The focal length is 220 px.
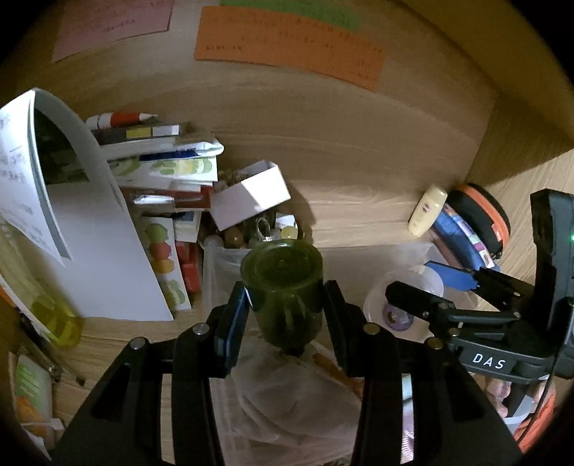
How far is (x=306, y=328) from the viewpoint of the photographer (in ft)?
0.35

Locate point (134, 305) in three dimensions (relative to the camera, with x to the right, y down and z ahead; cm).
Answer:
(-13.9, 6.6, 15.8)

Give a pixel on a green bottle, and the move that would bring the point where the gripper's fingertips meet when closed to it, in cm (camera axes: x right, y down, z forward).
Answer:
(283, 287), offset (-0.1, -1.0, -3.3)

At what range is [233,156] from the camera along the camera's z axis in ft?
0.76

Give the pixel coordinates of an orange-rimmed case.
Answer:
(481, 219)

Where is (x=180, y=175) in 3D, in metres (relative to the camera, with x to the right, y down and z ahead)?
(-0.067, -0.036, 0.125)

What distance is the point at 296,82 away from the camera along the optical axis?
0.19 meters

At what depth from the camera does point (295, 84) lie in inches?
7.59

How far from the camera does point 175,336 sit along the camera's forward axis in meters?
0.17

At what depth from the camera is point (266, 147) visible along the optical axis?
235mm

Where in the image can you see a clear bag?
[287, 402]

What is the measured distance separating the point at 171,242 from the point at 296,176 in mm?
175

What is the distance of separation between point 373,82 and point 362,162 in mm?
115

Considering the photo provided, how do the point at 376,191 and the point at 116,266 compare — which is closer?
the point at 116,266

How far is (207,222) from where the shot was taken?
0.20 m

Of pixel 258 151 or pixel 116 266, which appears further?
pixel 258 151

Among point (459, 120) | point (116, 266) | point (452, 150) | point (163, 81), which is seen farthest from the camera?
point (452, 150)

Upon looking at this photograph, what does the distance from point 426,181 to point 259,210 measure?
324 millimetres

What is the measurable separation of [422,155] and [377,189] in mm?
104

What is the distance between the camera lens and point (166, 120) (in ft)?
0.58
